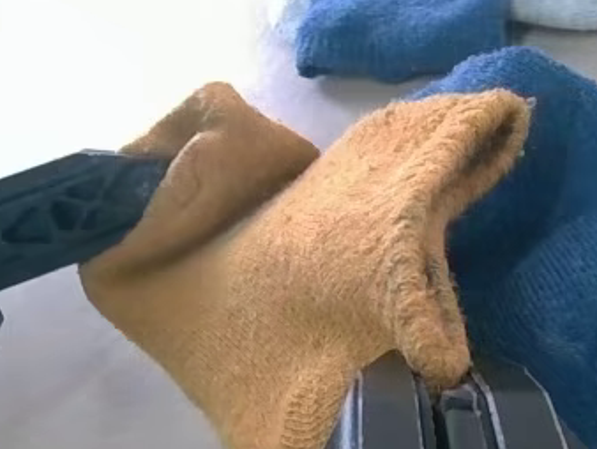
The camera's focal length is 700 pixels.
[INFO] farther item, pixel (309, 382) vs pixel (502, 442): Pixel (309, 382)
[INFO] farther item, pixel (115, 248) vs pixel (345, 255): Pixel (115, 248)
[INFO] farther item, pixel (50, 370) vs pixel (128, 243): Pixel (50, 370)
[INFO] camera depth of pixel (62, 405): 24.4 centimeters
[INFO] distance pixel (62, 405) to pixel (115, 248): 7.6 centimeters
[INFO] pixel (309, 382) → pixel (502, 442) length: 4.8 centimeters
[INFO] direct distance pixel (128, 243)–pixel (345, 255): 11.0 centimeters
